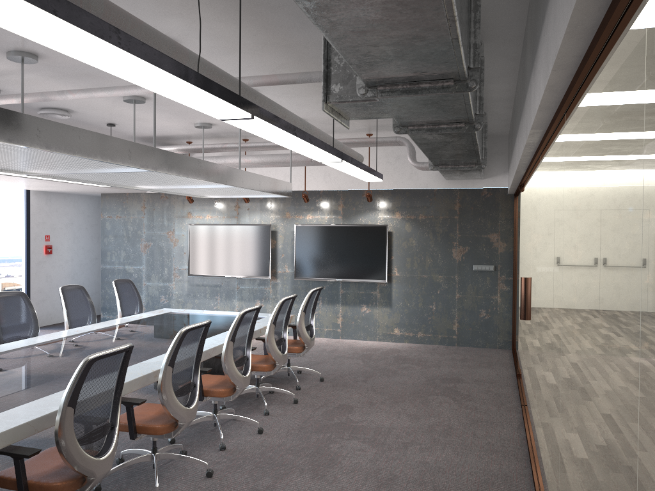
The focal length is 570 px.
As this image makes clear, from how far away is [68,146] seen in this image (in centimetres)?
369

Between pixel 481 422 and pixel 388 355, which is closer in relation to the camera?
pixel 481 422

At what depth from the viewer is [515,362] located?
309 inches

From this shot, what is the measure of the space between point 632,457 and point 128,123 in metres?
7.98

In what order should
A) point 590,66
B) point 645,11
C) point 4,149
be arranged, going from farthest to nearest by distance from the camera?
point 4,149
point 590,66
point 645,11

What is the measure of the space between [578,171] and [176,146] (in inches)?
300

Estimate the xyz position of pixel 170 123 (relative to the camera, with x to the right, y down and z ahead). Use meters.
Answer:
(-2.23, -1.74, 8.06)

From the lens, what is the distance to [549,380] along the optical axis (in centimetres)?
340

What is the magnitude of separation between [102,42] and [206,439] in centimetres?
379

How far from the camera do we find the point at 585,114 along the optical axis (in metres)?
2.18

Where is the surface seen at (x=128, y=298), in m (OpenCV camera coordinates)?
(-2.63, 0.71, 7.50)

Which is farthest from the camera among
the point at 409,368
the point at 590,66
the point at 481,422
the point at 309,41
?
the point at 409,368

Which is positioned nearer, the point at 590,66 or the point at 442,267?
the point at 590,66

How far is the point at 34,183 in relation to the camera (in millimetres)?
8890

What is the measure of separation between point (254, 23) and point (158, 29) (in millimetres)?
759

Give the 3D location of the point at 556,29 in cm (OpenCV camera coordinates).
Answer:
(83, -78, 205)

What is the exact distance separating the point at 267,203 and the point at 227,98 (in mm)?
7085

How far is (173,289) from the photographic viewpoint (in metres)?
10.6

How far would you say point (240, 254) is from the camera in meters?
10.0

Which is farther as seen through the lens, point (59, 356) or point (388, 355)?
point (388, 355)

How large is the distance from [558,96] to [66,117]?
6.65 metres

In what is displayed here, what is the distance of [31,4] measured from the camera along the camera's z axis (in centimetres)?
169

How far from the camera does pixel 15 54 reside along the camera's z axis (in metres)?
4.89
